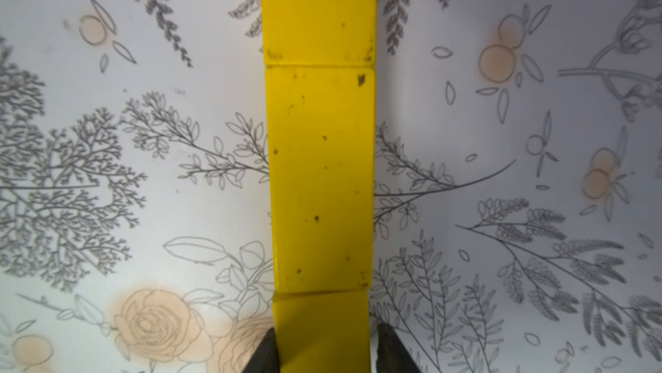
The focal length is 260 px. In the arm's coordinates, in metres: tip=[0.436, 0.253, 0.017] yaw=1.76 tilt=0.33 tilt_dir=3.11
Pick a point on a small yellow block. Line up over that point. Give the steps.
Small yellow block: pixel (322, 324)
Spot straight below the gripper: (328, 340)
Error right in the picture: about -0.004 m
Error up in the picture: about 0.013 m
Picture right, in the arm's axes = (cos(yaw), sin(yaw)) = (cos(1.76), sin(1.76)) = (-0.188, 0.982)
Picture up, in the arm's axes = (-sin(yaw), cos(yaw)) = (-0.982, -0.188)
Move = error right * picture right + error up * picture up = -0.004 * (-0.188, 0.982) + 0.013 * (-0.982, -0.188) = (-0.012, -0.006) m
New position = tip + move = (0.436, 0.253) + (-0.012, -0.006) = (0.424, 0.247) m
Distance to move = sqrt((-0.012)^2 + (-0.006)^2) = 0.013 m
Lined up already (within 0.02 m)? 0.013 < 0.02, so yes
